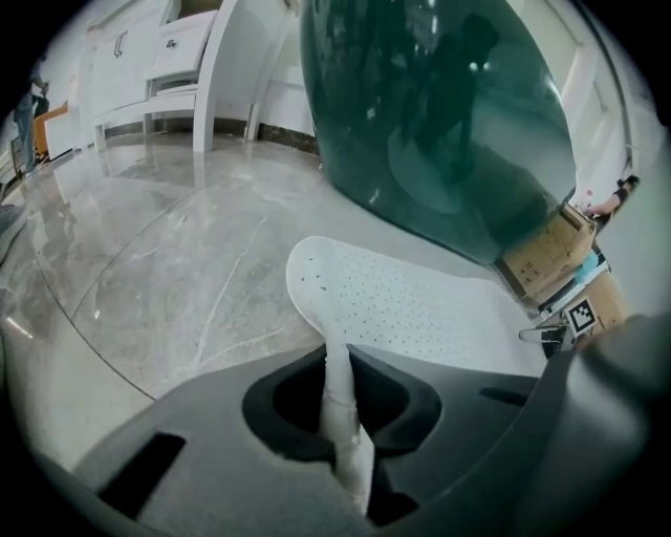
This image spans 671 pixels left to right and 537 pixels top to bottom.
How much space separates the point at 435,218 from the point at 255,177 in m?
0.485

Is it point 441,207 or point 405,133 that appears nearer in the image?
point 405,133

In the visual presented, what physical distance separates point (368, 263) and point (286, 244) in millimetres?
130

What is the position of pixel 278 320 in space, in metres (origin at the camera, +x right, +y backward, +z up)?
(-0.058, -0.149, -0.052)

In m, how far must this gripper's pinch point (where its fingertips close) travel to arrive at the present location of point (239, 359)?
0.094

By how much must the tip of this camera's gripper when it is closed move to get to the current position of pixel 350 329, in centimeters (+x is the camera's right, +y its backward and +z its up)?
(0.7, -4.7, -1.1)

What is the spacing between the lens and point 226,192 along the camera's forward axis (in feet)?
0.860

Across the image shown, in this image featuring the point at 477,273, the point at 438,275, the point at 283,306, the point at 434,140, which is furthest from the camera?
the point at 477,273

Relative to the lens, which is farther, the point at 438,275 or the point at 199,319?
the point at 438,275

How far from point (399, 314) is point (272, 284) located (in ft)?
0.559

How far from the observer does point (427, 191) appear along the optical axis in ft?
1.058

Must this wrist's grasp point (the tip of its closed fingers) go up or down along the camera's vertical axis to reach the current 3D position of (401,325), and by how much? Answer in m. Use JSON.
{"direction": "down", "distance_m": 0.023}

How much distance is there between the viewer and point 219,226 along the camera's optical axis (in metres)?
0.201

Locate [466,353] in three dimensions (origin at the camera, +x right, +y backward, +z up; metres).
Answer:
(0.214, -0.198, -0.142)

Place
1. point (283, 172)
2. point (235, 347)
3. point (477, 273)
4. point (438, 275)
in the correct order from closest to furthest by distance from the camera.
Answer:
point (235, 347)
point (438, 275)
point (283, 172)
point (477, 273)

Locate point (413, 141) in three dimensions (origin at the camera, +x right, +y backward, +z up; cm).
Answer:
(15.3, -24.4, 25.2)

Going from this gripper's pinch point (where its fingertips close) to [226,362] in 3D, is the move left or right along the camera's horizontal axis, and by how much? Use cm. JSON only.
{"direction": "left", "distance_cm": 10.0}

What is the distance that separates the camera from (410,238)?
406 mm

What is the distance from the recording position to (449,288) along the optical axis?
30.1 cm

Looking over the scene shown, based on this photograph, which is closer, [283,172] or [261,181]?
[261,181]

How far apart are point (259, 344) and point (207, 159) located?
21.76 inches

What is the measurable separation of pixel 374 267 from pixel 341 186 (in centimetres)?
29.1

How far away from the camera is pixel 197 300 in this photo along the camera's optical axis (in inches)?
5.11

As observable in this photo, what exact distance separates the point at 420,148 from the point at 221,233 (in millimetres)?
390

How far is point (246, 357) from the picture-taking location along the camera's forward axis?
0.116 meters

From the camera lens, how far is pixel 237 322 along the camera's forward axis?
0.432ft

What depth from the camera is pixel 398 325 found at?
19.2 centimetres
